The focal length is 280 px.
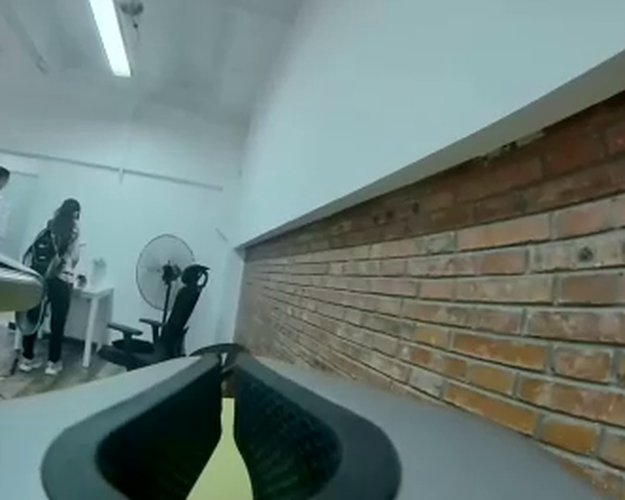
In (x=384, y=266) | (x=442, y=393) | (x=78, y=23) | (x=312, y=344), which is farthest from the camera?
(x=78, y=23)

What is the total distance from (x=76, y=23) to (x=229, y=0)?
1.854 metres

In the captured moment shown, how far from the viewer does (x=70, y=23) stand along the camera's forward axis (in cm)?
175.2

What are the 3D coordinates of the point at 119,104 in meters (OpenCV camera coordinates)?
(-2.376, -1.869, 2.795)

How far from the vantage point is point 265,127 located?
8.024 ft

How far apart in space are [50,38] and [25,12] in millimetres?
468

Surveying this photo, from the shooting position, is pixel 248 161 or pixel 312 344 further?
pixel 248 161

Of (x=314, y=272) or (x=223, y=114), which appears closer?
(x=314, y=272)

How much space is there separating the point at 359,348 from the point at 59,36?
13.542 ft

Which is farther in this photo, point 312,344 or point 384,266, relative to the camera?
point 312,344

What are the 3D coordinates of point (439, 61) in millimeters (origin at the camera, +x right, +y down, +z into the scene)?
(328, -436, 611)

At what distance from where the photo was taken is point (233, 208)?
332.5 centimetres

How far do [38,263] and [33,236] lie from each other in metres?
1.107

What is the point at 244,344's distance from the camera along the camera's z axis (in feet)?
8.334

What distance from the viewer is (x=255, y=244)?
9.157ft

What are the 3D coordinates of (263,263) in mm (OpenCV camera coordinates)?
(-414, 117, 2438)

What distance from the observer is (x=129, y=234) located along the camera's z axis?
281.9 centimetres

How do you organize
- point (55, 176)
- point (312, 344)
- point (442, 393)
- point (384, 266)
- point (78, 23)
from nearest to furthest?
1. point (442, 393)
2. point (384, 266)
3. point (312, 344)
4. point (78, 23)
5. point (55, 176)

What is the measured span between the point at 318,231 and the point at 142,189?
2.524 m

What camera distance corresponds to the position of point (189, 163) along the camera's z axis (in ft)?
10.325

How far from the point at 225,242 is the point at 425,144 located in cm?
289.4

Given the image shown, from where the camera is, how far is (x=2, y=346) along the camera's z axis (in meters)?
1.729

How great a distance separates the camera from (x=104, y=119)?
2.716m
